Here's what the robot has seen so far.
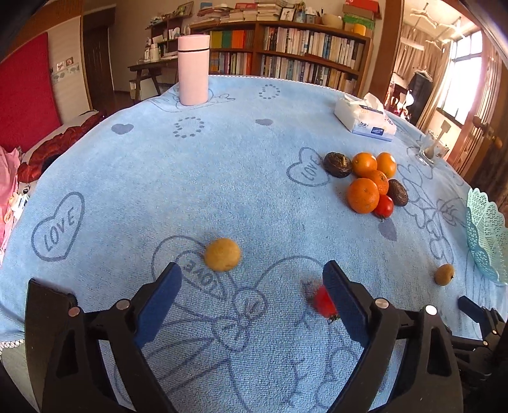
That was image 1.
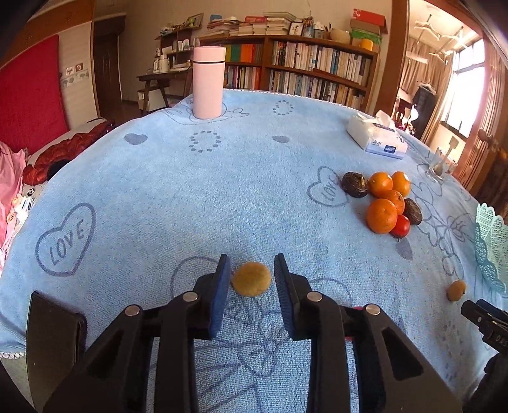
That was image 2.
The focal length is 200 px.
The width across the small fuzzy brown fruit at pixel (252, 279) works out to 0.029 metres.
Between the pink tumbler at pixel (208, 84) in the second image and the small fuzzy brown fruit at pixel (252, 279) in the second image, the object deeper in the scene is the pink tumbler.
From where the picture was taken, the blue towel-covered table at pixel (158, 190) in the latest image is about 0.189 metres away.
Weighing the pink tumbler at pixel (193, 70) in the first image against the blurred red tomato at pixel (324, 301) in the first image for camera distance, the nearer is the blurred red tomato.
